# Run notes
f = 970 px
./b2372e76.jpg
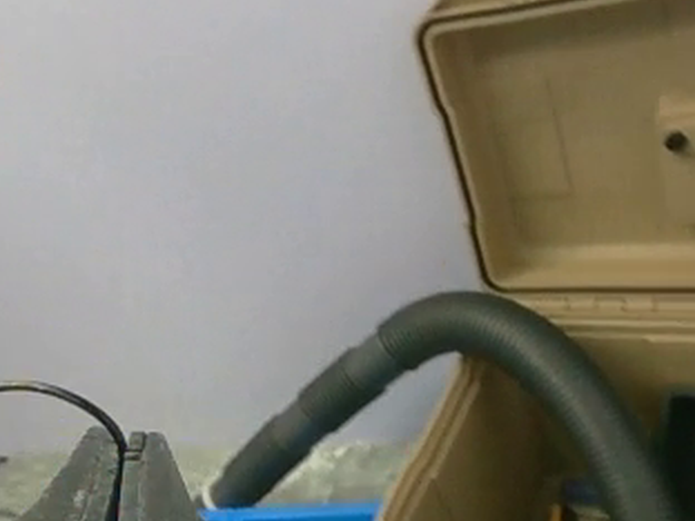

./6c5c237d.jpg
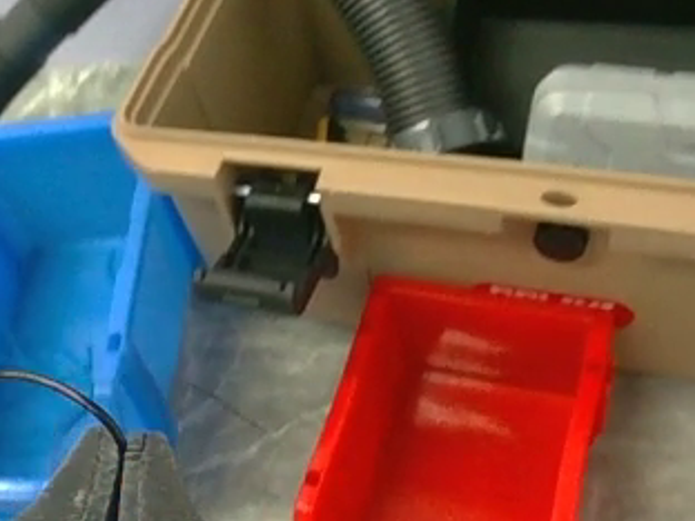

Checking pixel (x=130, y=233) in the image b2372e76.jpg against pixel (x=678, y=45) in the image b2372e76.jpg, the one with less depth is pixel (x=678, y=45) in the image b2372e76.jpg.
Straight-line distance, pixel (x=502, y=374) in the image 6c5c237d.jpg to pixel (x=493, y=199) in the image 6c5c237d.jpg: 16.0 centimetres.
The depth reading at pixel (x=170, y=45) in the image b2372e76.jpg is 76.1 centimetres.
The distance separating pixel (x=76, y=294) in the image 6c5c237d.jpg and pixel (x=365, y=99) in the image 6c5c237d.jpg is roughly 24.3 centimetres.
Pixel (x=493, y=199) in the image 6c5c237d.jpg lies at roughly 43.2 centimetres from the camera.
